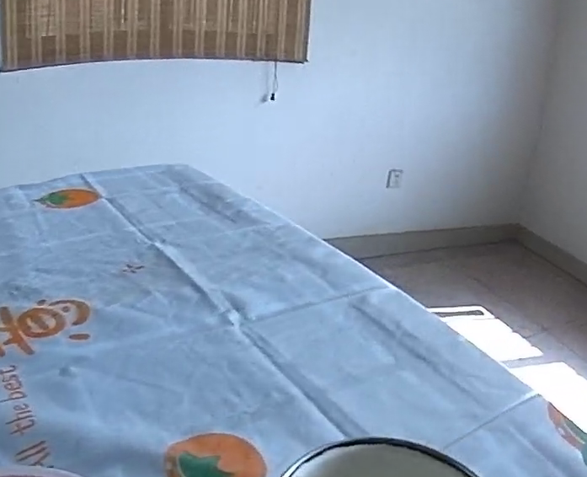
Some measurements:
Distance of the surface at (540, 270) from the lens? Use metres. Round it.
2.9 m.

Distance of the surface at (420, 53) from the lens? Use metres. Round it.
2.4 m.

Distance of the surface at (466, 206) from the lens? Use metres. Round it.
2.9 m.

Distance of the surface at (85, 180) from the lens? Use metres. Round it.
0.7 m.

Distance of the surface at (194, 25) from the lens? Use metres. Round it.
1.8 m.

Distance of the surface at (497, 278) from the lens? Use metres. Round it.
2.7 m.

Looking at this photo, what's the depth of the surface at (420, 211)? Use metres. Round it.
2.7 m.

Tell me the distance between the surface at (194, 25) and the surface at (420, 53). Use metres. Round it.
1.1 m.

